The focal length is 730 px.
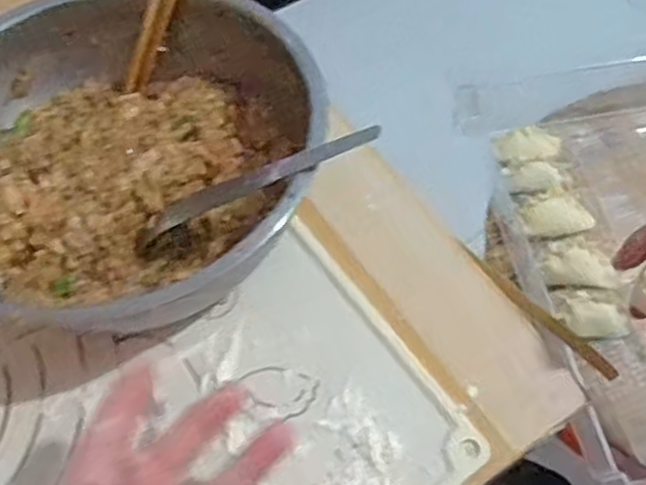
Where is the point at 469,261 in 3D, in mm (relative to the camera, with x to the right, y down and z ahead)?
(86, 11, 427)

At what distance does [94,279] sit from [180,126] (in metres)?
0.104

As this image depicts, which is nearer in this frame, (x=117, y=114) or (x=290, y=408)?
(x=290, y=408)

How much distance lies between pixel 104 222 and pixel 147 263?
33 millimetres

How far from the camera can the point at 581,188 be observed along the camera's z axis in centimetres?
56.1

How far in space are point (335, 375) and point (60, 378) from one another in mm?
147

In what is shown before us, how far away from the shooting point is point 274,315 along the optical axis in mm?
417

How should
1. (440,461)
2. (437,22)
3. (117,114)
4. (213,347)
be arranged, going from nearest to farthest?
(440,461), (213,347), (117,114), (437,22)

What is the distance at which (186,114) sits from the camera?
45.2 cm

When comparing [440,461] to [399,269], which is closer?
[440,461]

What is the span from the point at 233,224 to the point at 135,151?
0.236 feet

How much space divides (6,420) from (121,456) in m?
0.146

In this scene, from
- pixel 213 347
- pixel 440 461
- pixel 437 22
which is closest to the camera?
pixel 440 461

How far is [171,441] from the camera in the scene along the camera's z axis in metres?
0.295

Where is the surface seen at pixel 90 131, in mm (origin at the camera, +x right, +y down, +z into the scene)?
(-141, -67, 448)

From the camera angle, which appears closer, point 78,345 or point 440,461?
point 440,461

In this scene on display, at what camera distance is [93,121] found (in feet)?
1.481

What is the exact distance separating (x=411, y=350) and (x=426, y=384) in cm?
2.1

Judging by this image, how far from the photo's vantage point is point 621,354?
1.590 ft

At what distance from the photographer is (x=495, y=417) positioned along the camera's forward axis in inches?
14.99

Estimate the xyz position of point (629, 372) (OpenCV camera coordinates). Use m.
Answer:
(0.201, 0.085, 0.475)

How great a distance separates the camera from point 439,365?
39.6 centimetres

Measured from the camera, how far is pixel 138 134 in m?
0.443
